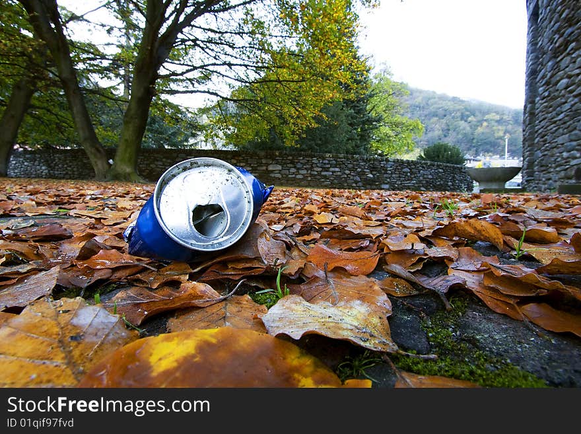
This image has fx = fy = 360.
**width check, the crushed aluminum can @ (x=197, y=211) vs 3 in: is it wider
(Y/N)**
N

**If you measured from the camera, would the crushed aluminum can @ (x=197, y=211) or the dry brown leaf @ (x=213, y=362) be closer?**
dry brown leaf

